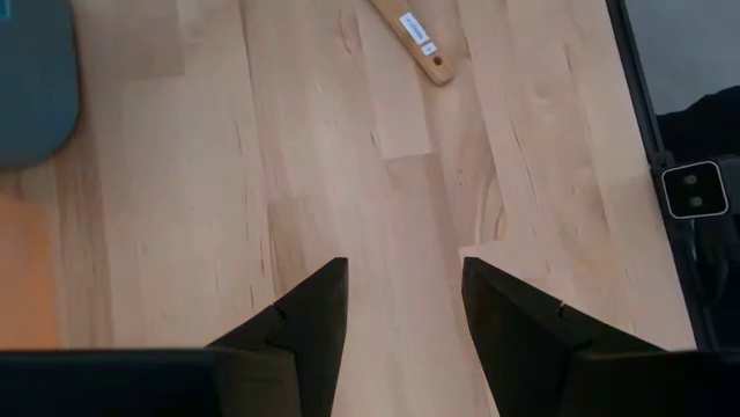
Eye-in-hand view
Suppose the robot wants the teal bin seen at (39, 96) to leave its view as fast as possible. Should it rotate the camera right or left? -> right
From the camera's view, which way would the wooden spatula seen at (441, 70) have to be slid to move it toward the gripper, left or right? -> left
